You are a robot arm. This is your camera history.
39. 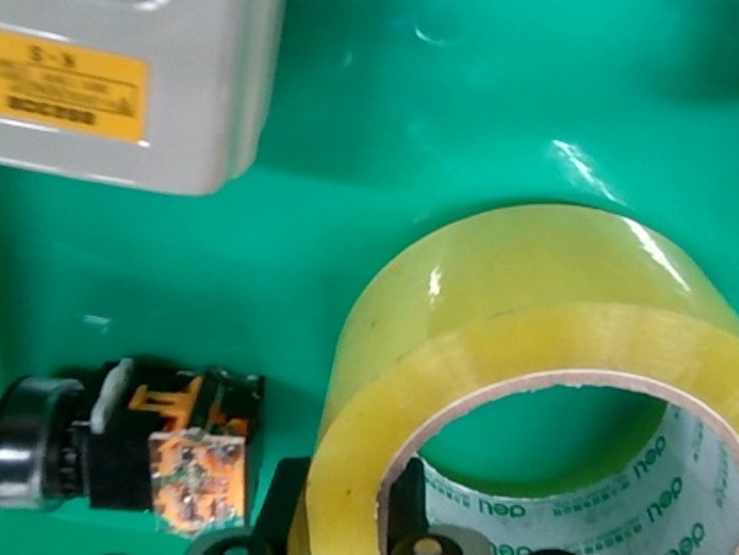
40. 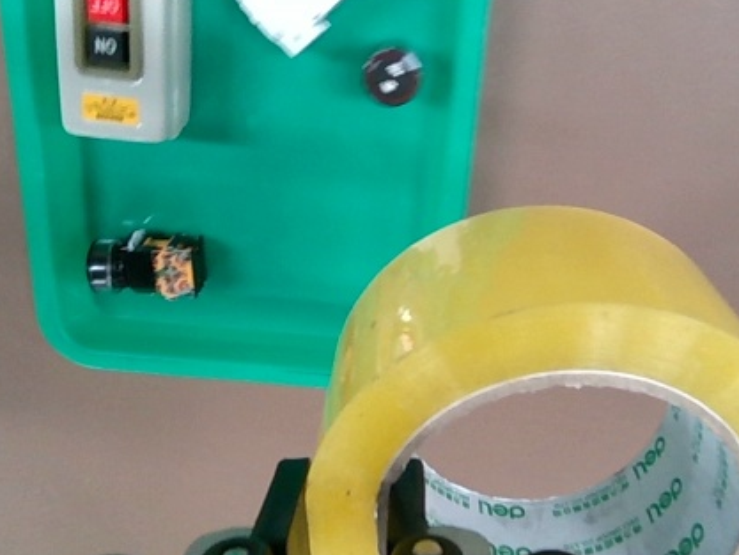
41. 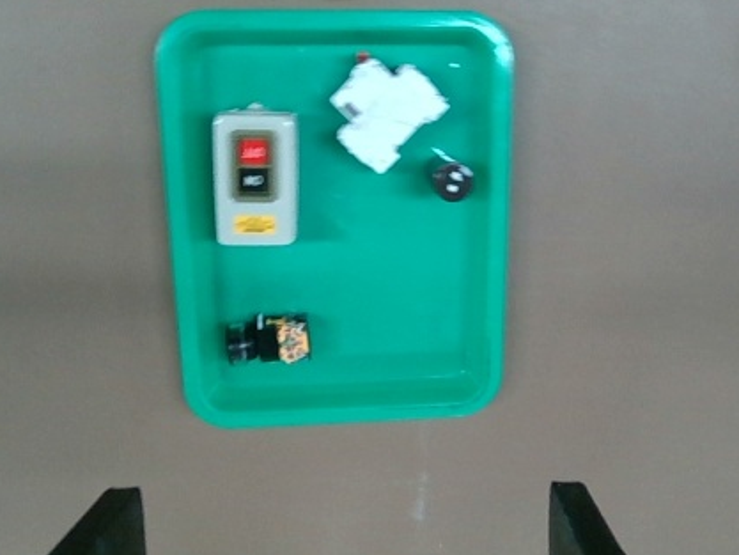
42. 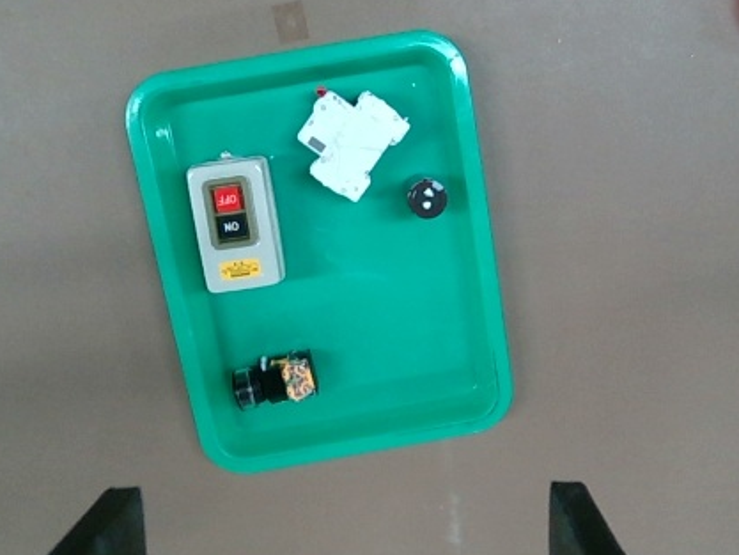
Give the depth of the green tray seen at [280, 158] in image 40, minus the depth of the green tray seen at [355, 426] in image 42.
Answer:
-0.177 m
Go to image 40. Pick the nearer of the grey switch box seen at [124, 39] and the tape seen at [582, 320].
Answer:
the tape
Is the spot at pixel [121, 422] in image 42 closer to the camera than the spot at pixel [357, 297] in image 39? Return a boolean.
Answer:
false
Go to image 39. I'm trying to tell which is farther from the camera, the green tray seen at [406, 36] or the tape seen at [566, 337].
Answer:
the green tray
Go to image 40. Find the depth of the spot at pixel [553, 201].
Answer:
0.424 m
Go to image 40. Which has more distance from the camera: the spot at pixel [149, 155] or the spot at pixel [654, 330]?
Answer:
the spot at pixel [149, 155]
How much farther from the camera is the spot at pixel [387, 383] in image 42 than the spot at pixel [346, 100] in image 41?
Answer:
0.099 m
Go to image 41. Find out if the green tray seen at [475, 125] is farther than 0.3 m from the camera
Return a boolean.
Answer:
true
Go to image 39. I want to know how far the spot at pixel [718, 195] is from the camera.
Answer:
0.167 m
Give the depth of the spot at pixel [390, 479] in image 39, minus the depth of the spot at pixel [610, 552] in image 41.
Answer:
0.021 m
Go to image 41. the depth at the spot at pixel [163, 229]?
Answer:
0.560 m
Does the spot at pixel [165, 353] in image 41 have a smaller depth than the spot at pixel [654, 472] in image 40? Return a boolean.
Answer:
false
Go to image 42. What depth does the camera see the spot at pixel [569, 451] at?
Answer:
0.622 m
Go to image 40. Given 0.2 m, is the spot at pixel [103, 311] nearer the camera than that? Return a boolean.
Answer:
false
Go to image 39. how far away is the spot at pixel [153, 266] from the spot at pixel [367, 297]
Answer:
0.059 m
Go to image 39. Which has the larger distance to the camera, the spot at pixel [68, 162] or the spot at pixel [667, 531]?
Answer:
the spot at pixel [667, 531]
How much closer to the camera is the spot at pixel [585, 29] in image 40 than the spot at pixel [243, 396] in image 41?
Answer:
0.214 m
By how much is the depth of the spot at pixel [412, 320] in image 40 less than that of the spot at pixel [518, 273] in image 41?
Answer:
0.451 m
